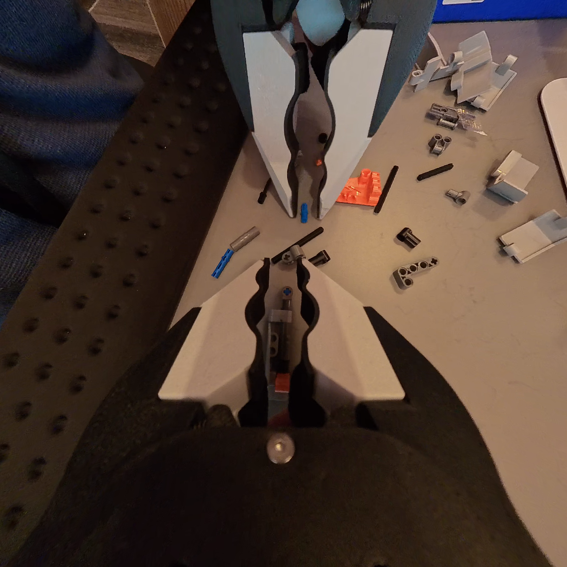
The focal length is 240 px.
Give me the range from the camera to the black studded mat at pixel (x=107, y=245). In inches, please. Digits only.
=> 6.4
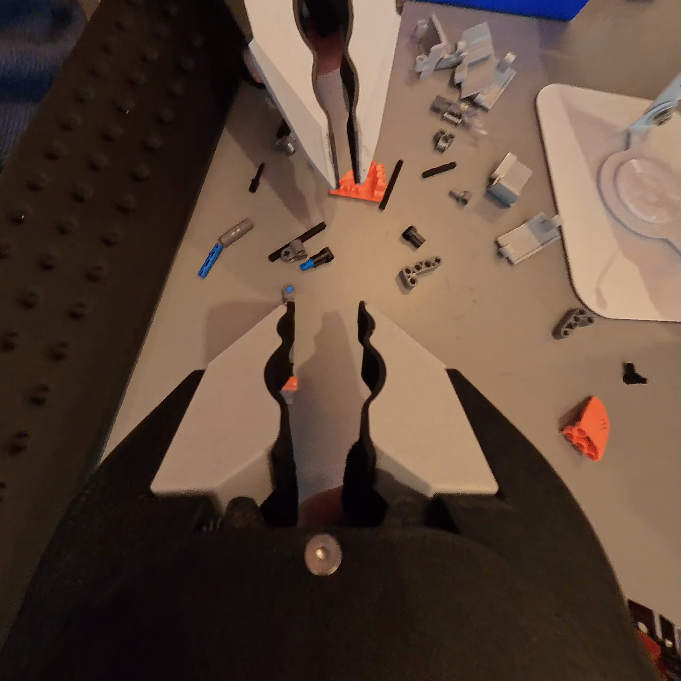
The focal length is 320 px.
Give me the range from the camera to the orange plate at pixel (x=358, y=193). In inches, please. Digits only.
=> 8.9
